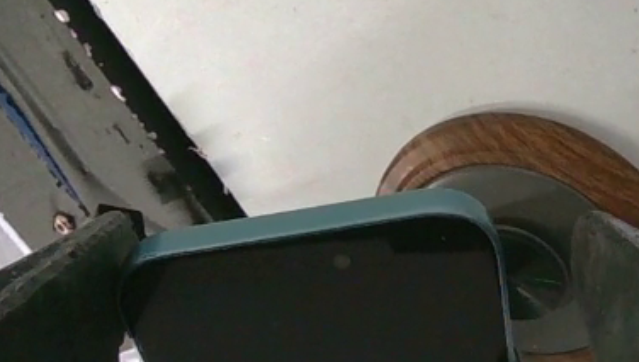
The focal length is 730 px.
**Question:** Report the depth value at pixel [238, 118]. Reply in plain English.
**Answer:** From the lens, pixel [238, 118] is about 25.2 centimeters away.

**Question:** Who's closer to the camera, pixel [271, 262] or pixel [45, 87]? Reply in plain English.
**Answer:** When pixel [271, 262] and pixel [45, 87] are compared by distance to the camera, the closer is pixel [271, 262].

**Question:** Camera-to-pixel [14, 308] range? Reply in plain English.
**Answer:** Judging by eye, pixel [14, 308] is 10.0 centimeters from the camera.

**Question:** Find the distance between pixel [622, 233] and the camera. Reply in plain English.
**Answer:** Pixel [622, 233] sits 12.2 centimeters from the camera.

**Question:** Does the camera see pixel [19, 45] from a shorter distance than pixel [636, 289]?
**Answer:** No

